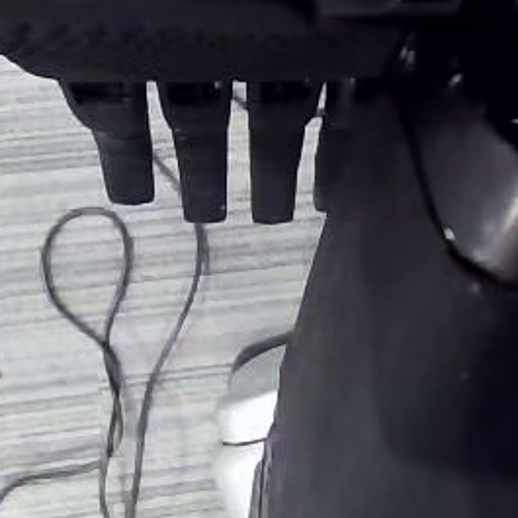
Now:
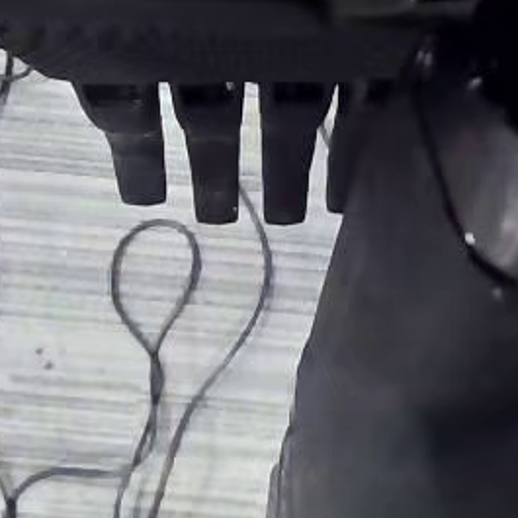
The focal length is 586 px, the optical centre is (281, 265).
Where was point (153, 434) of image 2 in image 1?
[120, 420]
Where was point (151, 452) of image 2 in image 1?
[122, 437]
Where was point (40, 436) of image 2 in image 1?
[5, 446]
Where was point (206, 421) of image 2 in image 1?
[168, 394]
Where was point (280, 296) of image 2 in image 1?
[217, 257]
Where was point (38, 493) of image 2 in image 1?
[16, 501]
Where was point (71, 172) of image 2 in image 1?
out of view
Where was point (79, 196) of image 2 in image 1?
out of view
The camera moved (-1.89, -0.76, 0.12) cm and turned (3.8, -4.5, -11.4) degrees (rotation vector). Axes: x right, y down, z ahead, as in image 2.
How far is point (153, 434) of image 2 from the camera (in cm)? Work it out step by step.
Match in image 1: (120, 420)
Lens distortion: small
Corrected for the turn = (120, 420) rotated by (-3.8, 4.5, 11.4) degrees = (135, 428)
Parallax in x = 135 - 153 = -18 px
Pixels from centre = 135 - 281 = -146 px
Depth = (focal length * move right - pixels from centre * move ahead) / parallax = (586 * (-1.89) - (-146) * 0.12) / (-18) = (-1107.54 - (-17.52)) / (-18) = -1090.02 / (-18) = 60.6 cm
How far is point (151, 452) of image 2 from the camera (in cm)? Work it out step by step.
Match in image 1: (122, 437)
Lens distortion: small
Corrected for the turn = (122, 437) rotated by (-3.8, 4.5, 11.4) degrees = (133, 445)
Parallax in x = 133 - 151 = -18 px
Pixels from centre = 133 - 281 = -148 px
Depth = (focal length * move right - pixels from centre * move ahead) / parallax = (586 * (-1.89) - (-148) * 0.12) / (-18) = (-1107.54 - (-17.76)) / (-18) = -1089.78 / (-18) = 60.5 cm
